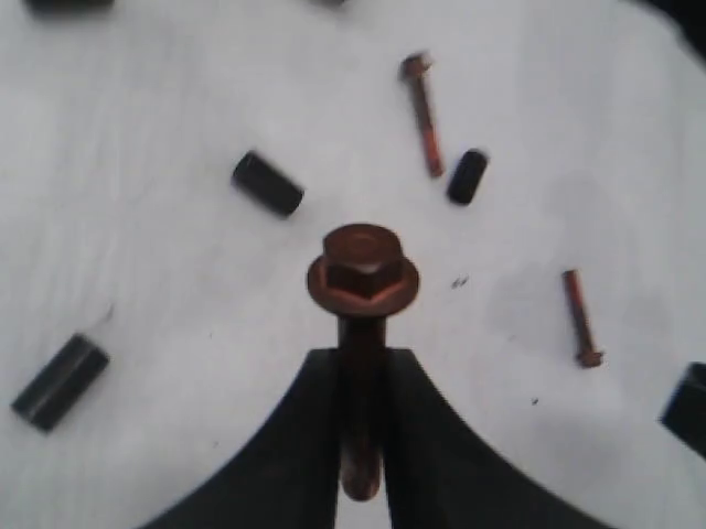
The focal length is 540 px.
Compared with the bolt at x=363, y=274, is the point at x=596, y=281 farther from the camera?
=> Yes.
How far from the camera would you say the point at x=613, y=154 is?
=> Somewhere near 422 mm.
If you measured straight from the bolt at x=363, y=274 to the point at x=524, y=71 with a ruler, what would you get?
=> Just about 320 mm.
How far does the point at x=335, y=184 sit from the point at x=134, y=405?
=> Looks like 137 mm.
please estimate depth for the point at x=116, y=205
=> The depth is 221 mm.
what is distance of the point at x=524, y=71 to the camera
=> It's about 364 mm away.
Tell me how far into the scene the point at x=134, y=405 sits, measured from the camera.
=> It's about 222 mm away.
